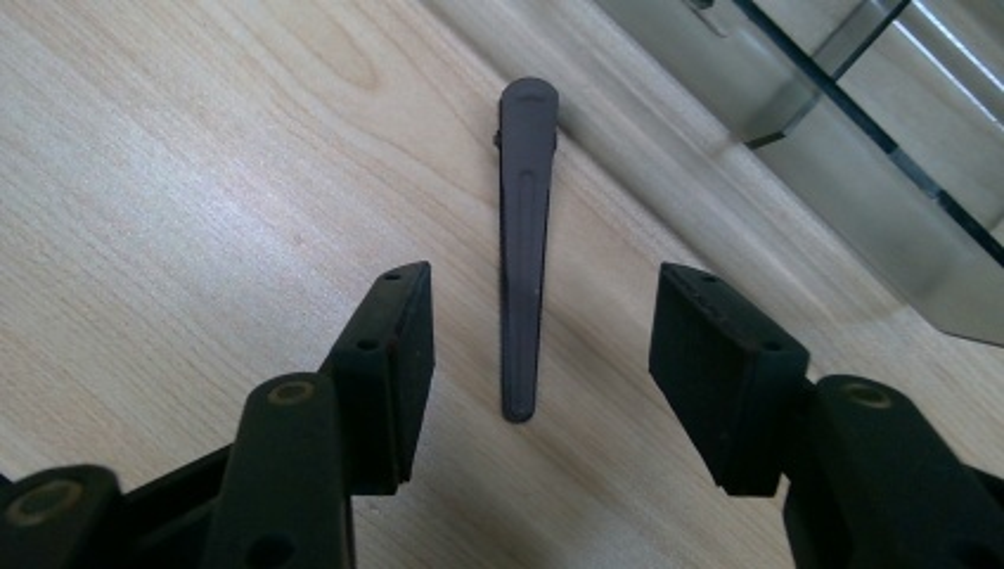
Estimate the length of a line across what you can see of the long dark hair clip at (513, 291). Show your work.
Real size ≈ 7.6 cm
Edges: (504, 412), (530, 79)
Size in the image = √((530 − 504)² + (412 − 79)²) = 334 px
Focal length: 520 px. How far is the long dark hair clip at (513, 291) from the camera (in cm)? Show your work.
Distance = focal length × real size / size in the image = 520 × 7.6 / 334 = 11.8 cm
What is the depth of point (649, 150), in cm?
12.2
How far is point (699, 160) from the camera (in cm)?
12.2
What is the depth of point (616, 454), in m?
0.13
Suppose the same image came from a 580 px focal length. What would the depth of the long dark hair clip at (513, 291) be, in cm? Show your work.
Distance = focal length × real size / size in the image = 580 × 7.6 / 334 = 13.2 cm
